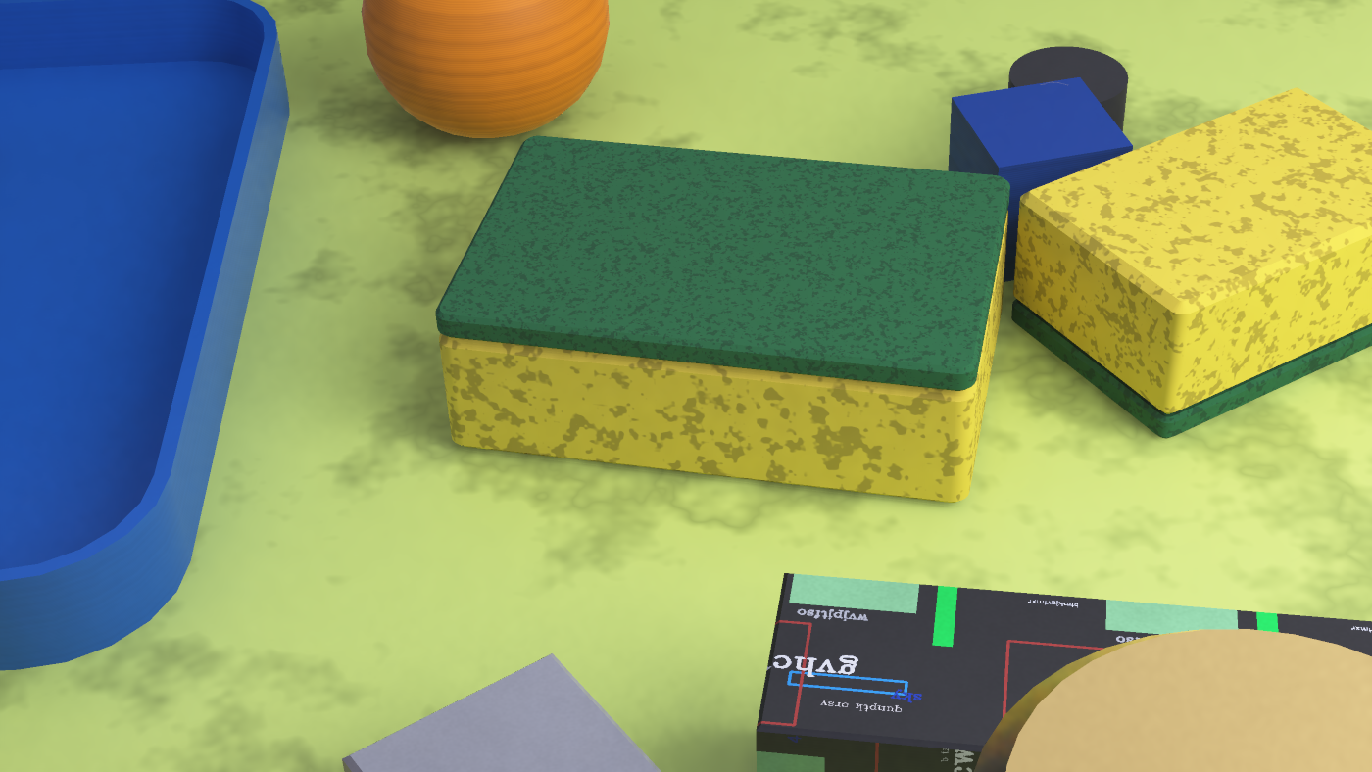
**Question:** What distance separates the sponge seen at [1205, 262] from the spot at [1268, 380]?
**Answer:** ~3.6 cm

**Question:** the depth at the spot at [115, 344]?
**Answer:** ~51.2 cm

**Question:** Checking: how far is the sponge seen at [1205, 262] from my camera right now?
**Answer:** ~46.6 cm

**Question:** If I drew a straight line from the spot at [1030, 116] to the spot at [115, 344], how long would it be?
**Answer:** ~22.4 cm

**Question:** What depth does the camera see the spot at [560, 639] at?
**Answer:** ~43.4 cm

**Question:** Distance from the spot at [560, 639] to the spot at [639, 450]?
**Answer:** ~5.3 cm

**Question:** does the spot at [1030, 116] exceed 100 cm in distance from the camera
Yes or no?
**Answer:** No

**Question:** The spot at [888, 644] to the spot at [66, 459], how far?
**Answer:** ~20.4 cm

